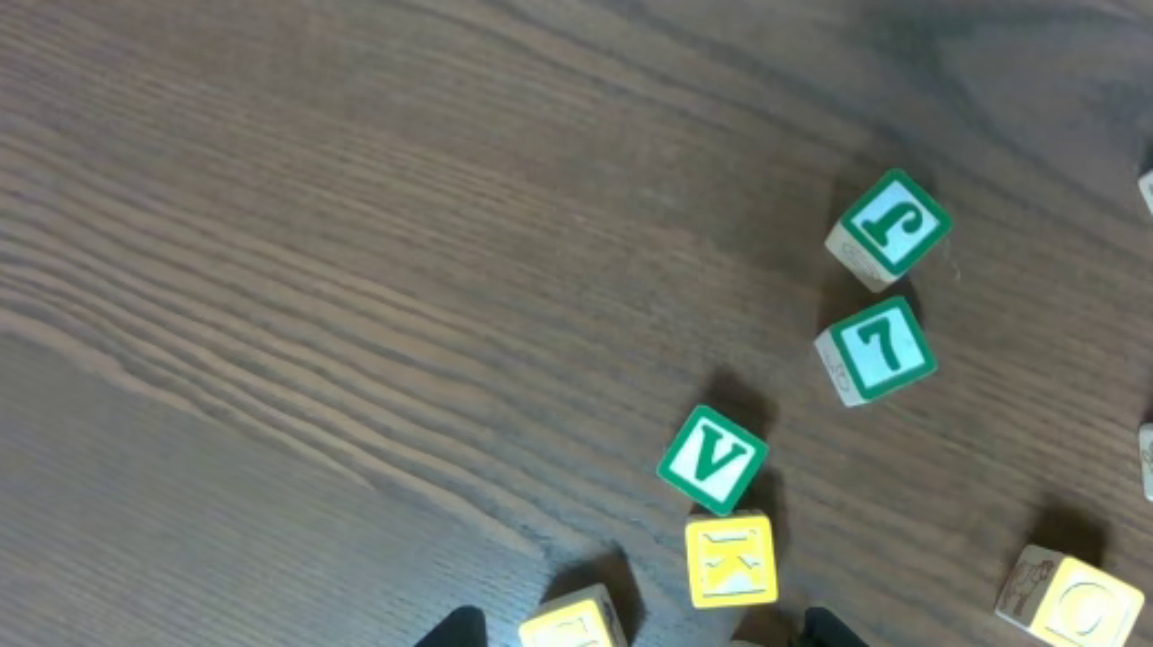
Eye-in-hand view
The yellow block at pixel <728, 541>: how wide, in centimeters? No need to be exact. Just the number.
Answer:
3
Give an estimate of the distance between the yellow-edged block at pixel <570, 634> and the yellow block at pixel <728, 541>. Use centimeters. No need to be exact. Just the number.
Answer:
7
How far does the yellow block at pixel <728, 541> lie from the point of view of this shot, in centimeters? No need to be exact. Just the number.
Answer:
25
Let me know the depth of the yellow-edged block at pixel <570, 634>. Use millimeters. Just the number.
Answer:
257
